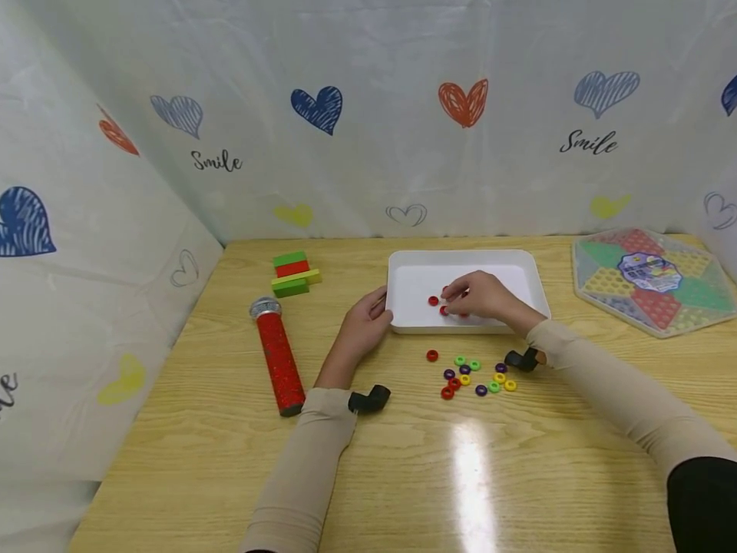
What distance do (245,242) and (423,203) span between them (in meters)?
0.40

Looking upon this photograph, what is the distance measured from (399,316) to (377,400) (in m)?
0.17

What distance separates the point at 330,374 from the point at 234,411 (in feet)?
0.55

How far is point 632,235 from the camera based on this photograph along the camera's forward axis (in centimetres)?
69.0

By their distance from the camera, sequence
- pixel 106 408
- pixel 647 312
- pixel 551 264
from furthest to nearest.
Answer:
pixel 551 264
pixel 647 312
pixel 106 408

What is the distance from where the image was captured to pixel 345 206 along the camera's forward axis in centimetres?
70.6

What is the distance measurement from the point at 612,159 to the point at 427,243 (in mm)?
370

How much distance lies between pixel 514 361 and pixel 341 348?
252 mm

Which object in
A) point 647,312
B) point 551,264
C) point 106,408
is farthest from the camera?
point 551,264

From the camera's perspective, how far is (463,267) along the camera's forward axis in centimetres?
65.2

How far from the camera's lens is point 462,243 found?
28.99 inches

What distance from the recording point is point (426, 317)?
0.61 metres

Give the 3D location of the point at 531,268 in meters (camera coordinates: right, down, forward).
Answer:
(0.293, -0.017, 0.615)

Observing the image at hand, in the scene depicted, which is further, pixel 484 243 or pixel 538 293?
pixel 484 243

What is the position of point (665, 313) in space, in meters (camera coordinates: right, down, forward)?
(0.504, 0.071, 0.559)

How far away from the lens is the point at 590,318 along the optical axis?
578mm

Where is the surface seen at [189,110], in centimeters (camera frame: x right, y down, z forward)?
(-25.5, -26.4, 54.0)

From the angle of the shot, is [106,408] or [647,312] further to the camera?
[647,312]

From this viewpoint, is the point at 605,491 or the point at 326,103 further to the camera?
the point at 326,103

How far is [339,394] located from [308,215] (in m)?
0.41

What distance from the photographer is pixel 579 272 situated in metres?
0.64

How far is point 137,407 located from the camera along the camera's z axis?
55.6cm

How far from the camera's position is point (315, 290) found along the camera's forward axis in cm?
69.3
